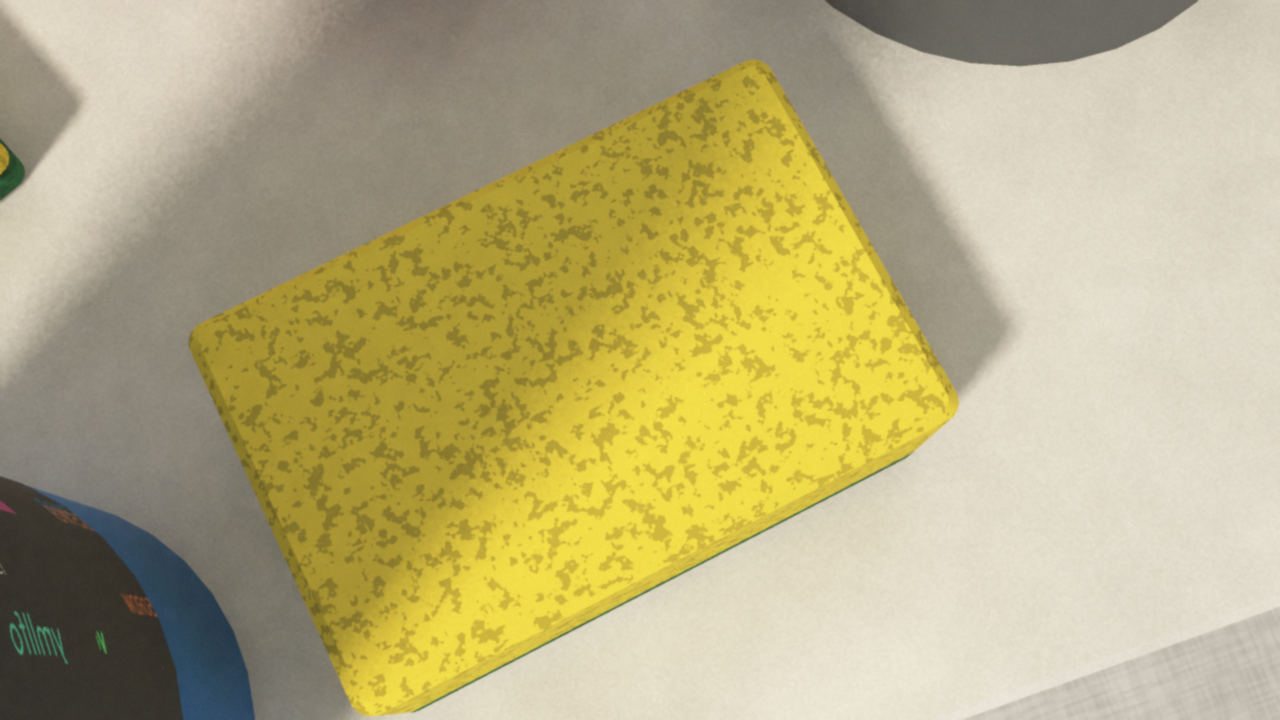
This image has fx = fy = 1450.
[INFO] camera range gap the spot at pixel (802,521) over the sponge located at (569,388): 1.4 in.
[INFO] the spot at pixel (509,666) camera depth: 9.9 in.
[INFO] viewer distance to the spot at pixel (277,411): 8.7 in.
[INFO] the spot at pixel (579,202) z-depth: 9.0 in.
